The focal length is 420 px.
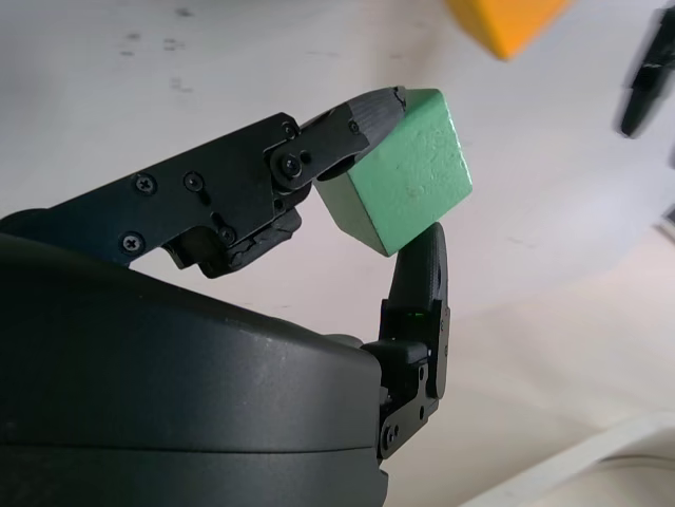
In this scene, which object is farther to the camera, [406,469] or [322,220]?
[406,469]

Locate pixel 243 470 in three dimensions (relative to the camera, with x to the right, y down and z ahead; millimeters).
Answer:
(-16, 34, 64)

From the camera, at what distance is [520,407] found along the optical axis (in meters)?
0.818

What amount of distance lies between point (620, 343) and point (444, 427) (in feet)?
1.504

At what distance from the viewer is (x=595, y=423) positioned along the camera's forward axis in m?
0.801

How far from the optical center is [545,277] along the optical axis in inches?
28.27

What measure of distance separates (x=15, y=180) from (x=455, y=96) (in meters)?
0.321

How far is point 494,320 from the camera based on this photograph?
37.01 inches

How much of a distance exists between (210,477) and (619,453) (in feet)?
2.743

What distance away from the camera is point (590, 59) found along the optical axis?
37.5 centimetres

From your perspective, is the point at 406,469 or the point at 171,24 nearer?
the point at 171,24

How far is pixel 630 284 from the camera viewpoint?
1006 millimetres

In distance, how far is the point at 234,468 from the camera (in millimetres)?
63

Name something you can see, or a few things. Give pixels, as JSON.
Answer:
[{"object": "green block", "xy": [411, 173]}]

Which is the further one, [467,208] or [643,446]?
[643,446]

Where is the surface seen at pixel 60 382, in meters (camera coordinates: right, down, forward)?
(-0.033, 0.015, 0.048)

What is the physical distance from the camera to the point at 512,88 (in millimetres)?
362

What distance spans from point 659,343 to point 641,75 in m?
0.835
